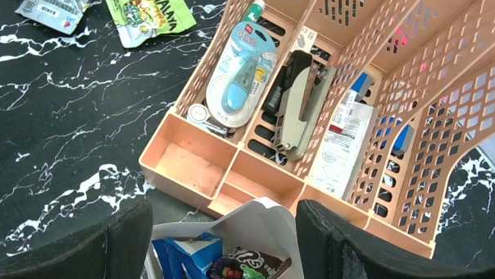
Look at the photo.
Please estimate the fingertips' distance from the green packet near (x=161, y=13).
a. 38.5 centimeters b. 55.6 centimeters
a

